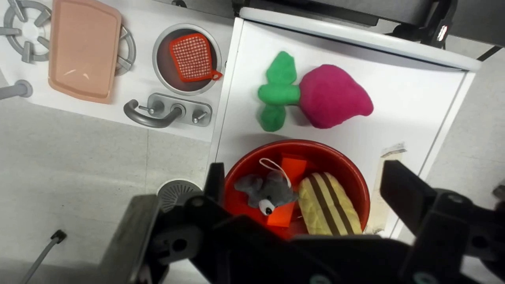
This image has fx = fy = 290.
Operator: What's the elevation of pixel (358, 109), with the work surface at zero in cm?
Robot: 4.4 cm
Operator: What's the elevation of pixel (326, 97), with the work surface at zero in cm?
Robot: 4.3 cm
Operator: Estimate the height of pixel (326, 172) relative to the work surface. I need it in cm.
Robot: 2.4 cm
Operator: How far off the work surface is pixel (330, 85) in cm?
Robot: 4.0 cm
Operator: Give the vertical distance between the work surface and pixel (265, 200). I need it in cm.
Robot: 4.7 cm
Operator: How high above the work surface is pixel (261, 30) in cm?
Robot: 0.0 cm
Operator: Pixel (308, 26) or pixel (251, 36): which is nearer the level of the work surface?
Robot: Pixel (251, 36)
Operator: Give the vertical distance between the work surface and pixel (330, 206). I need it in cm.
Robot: 5.7 cm
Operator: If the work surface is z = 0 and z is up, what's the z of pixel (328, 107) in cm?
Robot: 4.4 cm
